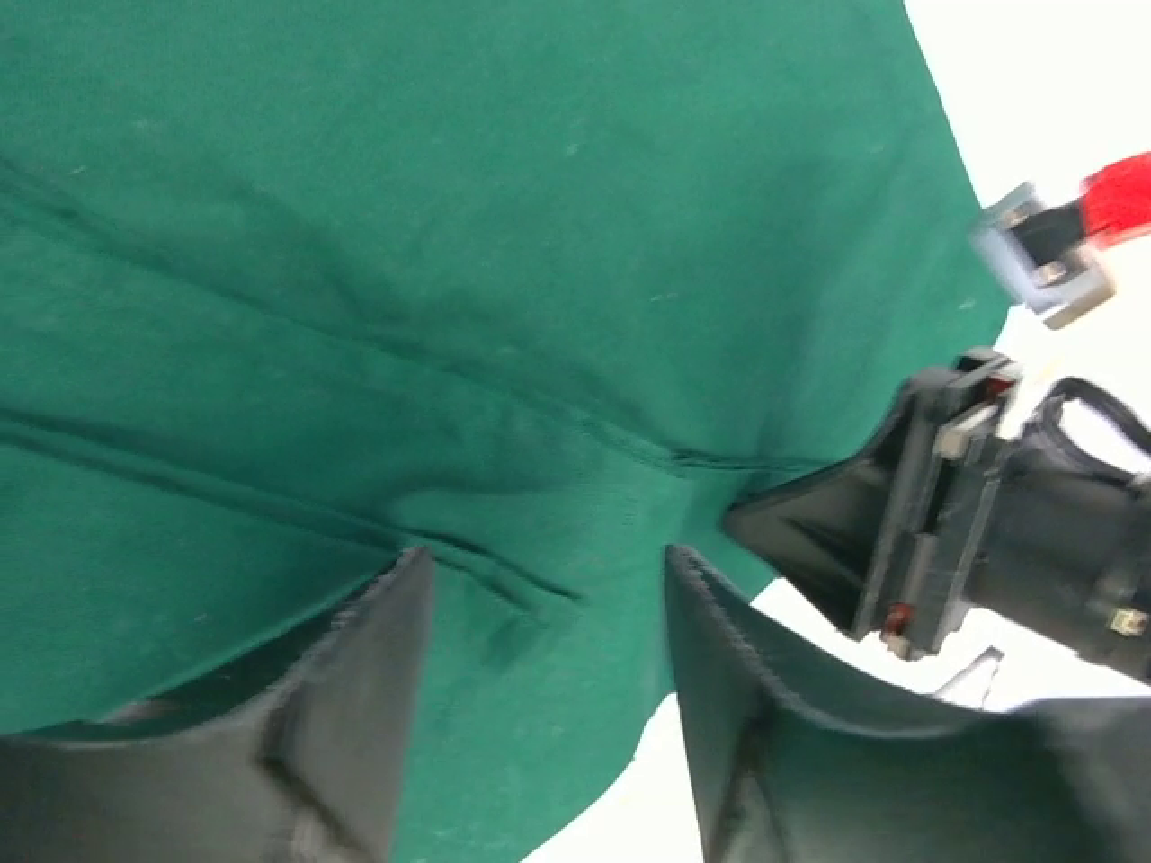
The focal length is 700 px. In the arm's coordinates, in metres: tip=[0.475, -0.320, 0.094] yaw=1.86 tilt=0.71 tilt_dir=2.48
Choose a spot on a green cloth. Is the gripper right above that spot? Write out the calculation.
Green cloth: pixel (509, 279)
Going straight down, the gripper lands at: (450, 465)
Error right in the picture ≈ 0.033 m
Error up in the picture ≈ 0.039 m
Picture right, in the arm's axes = (cos(yaw), sin(yaw)) = (cos(1.86), sin(1.86)) = (-0.285, 0.958)
Picture up, in the arm's axes = (-sin(yaw), cos(yaw)) = (-0.958, -0.285)
Move = error right × picture right + error up × picture up = 0.033 × (-0.285, 0.958) + 0.039 × (-0.958, -0.285) = (-0.047, 0.020) m
Goal = tip + move = (0.475, -0.320) + (-0.047, 0.020) = (0.428, -0.300) m
Length of the move = √((-0.047)² + 0.020²) = 0.051 m
Lined up (within 0.02 m)? 0.051 ≥ 0.02, so no
